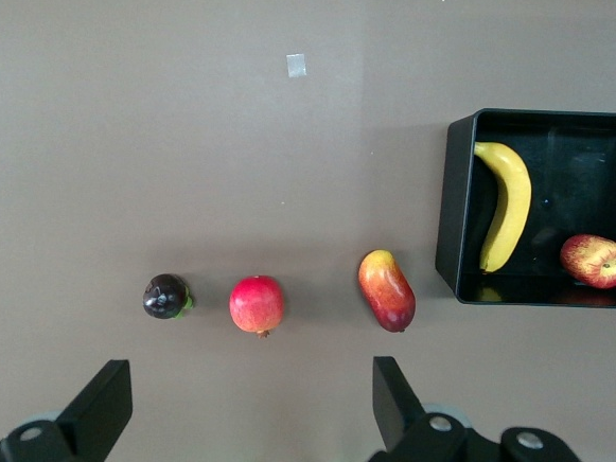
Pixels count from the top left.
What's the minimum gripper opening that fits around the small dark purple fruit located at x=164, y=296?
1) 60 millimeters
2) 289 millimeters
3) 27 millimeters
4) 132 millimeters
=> 1)
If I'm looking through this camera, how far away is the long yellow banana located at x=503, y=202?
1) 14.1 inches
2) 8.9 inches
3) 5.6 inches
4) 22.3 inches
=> 4)
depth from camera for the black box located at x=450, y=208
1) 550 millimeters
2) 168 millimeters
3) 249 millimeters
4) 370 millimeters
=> 1)
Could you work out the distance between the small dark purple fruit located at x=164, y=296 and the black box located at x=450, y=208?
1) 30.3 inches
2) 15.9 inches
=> 2)
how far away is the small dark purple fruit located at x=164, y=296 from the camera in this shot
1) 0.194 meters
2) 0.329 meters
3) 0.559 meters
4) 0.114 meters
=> 3)
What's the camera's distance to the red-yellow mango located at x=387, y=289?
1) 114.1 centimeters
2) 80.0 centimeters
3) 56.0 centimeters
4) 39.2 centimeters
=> 3)
